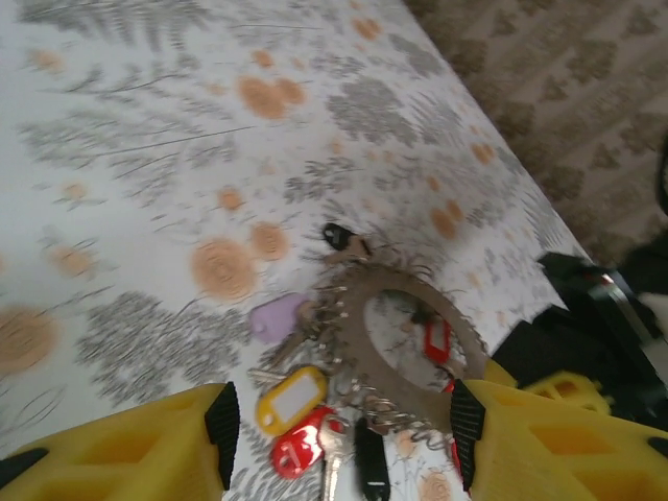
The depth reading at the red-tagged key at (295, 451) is 21.6 cm.
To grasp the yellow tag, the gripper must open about 2.2 cm.
